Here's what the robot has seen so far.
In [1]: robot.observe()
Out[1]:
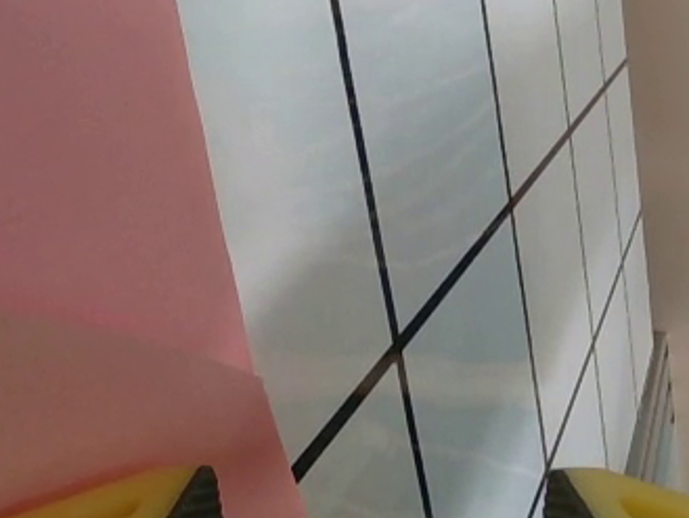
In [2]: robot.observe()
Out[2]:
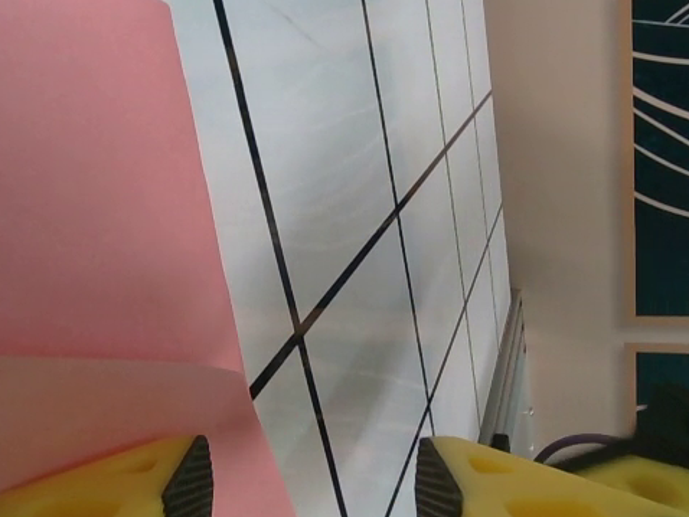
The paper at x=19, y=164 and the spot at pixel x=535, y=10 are 51.4 centimetres apart.
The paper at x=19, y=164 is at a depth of 8.0 centimetres.
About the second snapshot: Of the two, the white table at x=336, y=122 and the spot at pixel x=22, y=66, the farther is the white table at x=336, y=122.
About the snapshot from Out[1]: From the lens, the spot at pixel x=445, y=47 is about 21.8 centimetres away.
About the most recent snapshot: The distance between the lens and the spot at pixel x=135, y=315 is 10.2 centimetres.
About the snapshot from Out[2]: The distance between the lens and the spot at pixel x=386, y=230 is 22.9 centimetres.
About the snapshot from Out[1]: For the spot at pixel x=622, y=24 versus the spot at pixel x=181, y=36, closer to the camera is the spot at pixel x=181, y=36.
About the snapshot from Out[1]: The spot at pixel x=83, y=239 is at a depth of 10.1 centimetres.
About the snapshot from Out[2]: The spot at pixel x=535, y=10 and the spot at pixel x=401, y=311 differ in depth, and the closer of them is the spot at pixel x=401, y=311.
